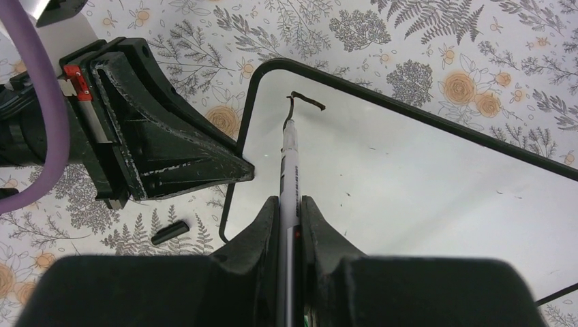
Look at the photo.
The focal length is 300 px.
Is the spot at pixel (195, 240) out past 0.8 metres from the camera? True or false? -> False.
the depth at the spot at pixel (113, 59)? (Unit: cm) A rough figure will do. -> 16 centimetres.
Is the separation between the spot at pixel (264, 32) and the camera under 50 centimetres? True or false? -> True.
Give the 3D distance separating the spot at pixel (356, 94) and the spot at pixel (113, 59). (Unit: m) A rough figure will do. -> 0.14 metres.
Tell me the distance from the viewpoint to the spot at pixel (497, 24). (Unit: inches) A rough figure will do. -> 14 inches.
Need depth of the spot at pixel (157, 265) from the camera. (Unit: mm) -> 34 millimetres.
